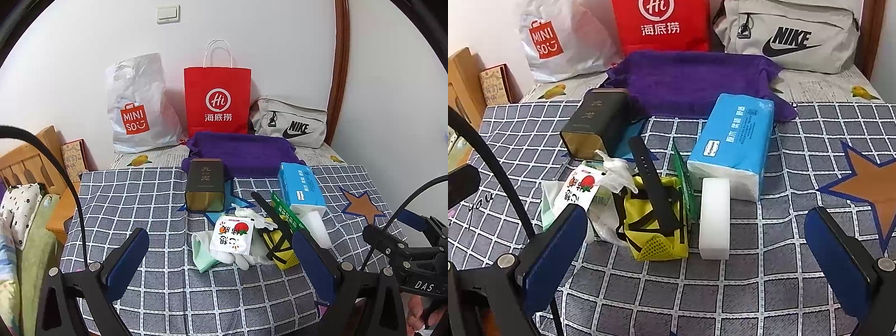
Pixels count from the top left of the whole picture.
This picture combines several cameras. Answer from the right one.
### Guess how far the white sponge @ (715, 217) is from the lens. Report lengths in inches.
Approximately 9.8 in.

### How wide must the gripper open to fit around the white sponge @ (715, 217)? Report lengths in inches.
roughly 1.2 in

